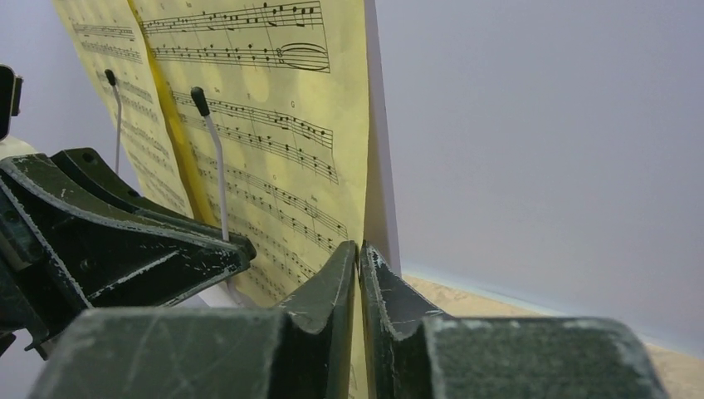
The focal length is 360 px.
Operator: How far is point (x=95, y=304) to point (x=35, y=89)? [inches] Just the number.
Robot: 26
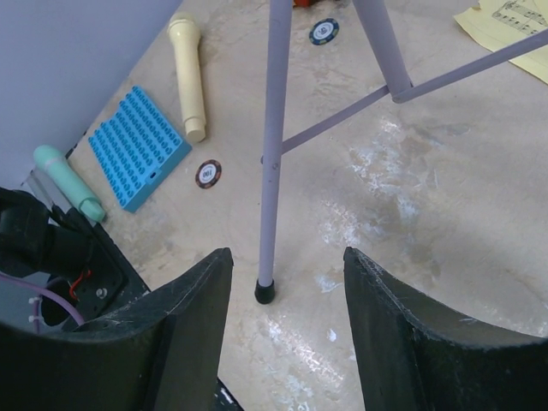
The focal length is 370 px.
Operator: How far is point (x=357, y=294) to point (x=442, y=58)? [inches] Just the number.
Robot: 14
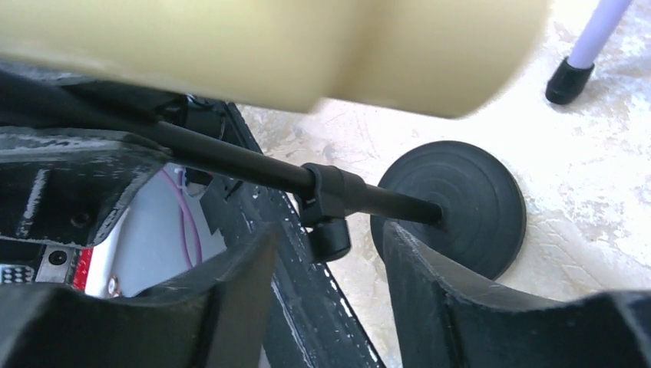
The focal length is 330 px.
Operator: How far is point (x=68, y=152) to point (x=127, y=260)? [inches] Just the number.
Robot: 24
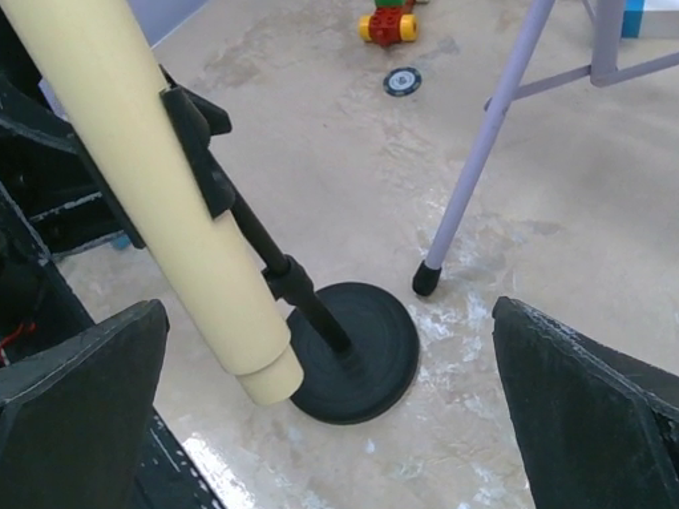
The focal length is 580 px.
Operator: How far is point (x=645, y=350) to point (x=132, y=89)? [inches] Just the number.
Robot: 15
